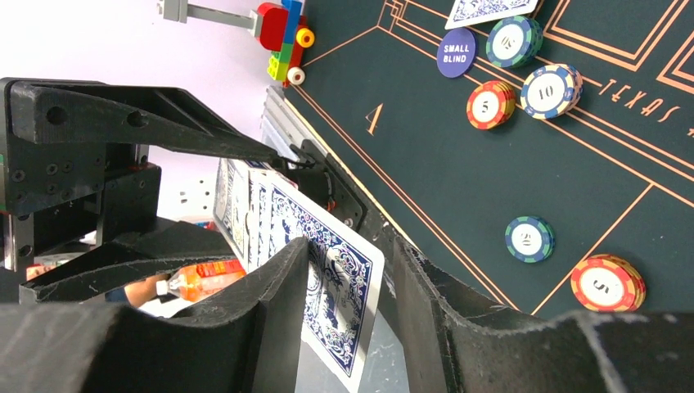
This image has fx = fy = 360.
Estimate depth: pixel (219,100). Answer in a sentence.
The estimated depth of pixel (219,100) from the camera is 68.8cm.
How much distance separates the camera from pixel (412,170)? Answer in a sentence.
The distance between the lens and pixel (412,170) is 41.9cm.
Which object, pixel (468,307) or pixel (22,210), has more distance to the camera? Answer in a sentence.
Between pixel (468,307) and pixel (22,210), the one lying at greater depth is pixel (22,210).
I need the actual distance from pixel (668,122) to pixel (412,170), not the on-screen one. Answer in a sentence.
From pixel (668,122) to pixel (412,170) it is 23.4cm.
Which one is closer up, pixel (295,67) or pixel (668,122)? Answer in a sentence.
Of pixel (295,67) and pixel (668,122), the lower depth value goes to pixel (668,122).
How far does pixel (298,330) lie from the point of view of this shot? Answer in a sentence.
The camera is separated from pixel (298,330) by 11.5cm.
Measure pixel (219,100) to pixel (298,330), straight line. Answer in a sentence.
A string stretched from pixel (219,100) to pixel (298,330) would measure 66.6cm.
Please compute the straight-line distance between pixel (468,307) and pixel (295,67). Answer in a sentence.
In the real scene, pixel (468,307) and pixel (295,67) are separated by 59.6cm, point to point.
